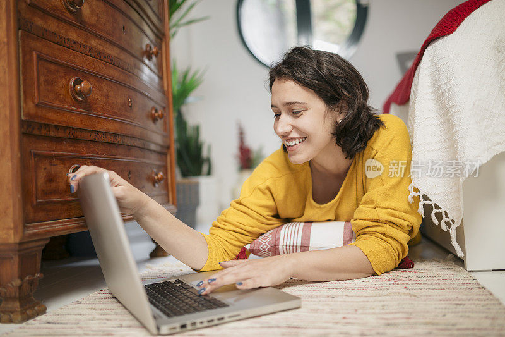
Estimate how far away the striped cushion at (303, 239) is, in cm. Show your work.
Opposite edges: (241, 249), (355, 234)
Actual size ≈ 34.9 cm
Size in pixels = √((355 − 241)² + (249 − 234)²) = 115 px
Focal length ≈ 400 px
Distance = focal length × actual size / size in pixels = 400 × 34.9 / 115 = 121.4 cm
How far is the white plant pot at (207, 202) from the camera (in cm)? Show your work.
Opposite edges: (203, 176), (203, 228)
Actual size ≈ 38.9 cm
Size in pixels = 228 − 176 = 52 px
Distance = focal length × actual size / size in pixels = 400 × 38.9 / 52 = 299.2 cm
